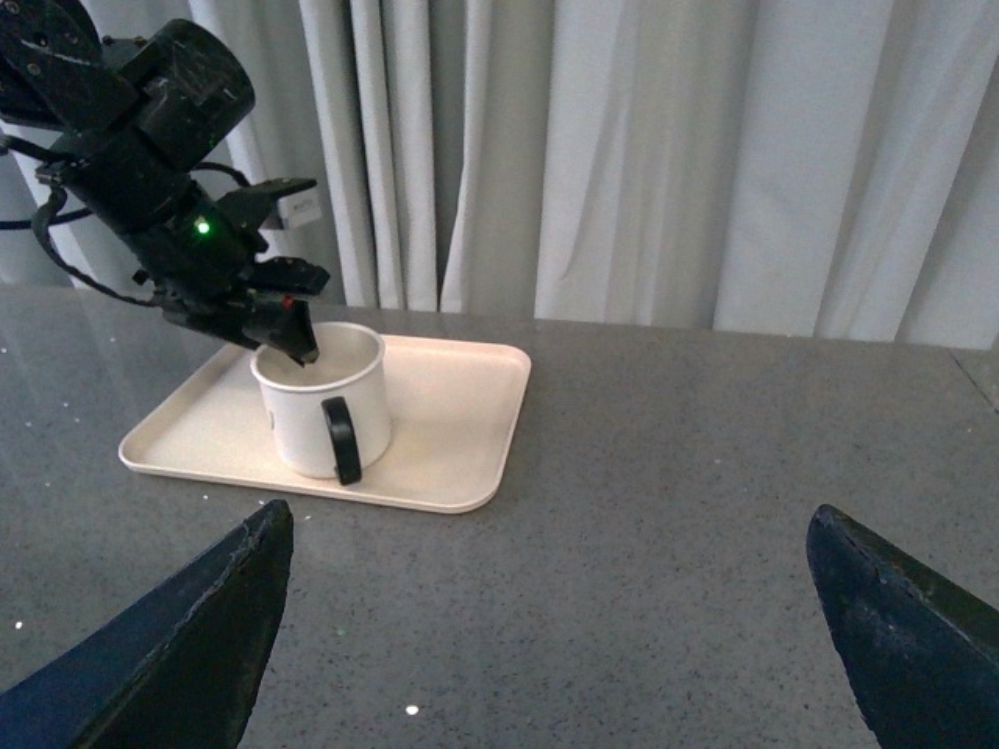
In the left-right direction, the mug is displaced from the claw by 0.12 m left.
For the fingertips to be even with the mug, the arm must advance 0.27 m.
